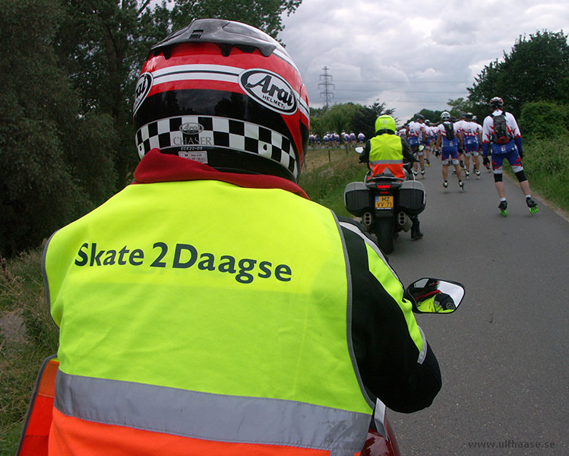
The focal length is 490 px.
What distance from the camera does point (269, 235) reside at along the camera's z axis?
1199 mm

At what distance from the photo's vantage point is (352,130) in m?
63.8

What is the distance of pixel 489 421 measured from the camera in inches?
118

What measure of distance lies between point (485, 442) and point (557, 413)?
0.56m

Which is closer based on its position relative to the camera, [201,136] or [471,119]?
[201,136]

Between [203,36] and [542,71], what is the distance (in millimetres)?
48044

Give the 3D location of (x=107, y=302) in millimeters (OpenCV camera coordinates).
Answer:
(-427, 179, 1174)

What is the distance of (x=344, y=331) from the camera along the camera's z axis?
1136 mm

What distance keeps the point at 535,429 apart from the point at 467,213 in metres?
6.81

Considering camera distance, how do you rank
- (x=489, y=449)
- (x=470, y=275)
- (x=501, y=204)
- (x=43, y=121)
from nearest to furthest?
(x=489, y=449) < (x=470, y=275) < (x=501, y=204) < (x=43, y=121)

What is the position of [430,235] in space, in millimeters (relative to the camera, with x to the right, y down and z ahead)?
(2347, 116, 7824)

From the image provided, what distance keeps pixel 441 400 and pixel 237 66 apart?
8.67 feet

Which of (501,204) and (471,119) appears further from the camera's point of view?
(471,119)

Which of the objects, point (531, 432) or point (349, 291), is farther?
point (531, 432)

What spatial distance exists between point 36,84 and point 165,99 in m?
18.9

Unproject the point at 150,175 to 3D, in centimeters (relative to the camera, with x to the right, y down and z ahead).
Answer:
(-38, -15, 138)

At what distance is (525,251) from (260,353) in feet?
20.6

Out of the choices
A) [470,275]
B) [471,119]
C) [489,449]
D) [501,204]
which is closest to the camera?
[489,449]

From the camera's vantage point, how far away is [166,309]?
112 centimetres

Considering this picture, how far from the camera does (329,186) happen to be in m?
13.4

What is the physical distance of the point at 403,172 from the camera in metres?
6.89

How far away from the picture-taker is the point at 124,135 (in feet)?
90.2

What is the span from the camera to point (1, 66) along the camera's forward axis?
1692 cm
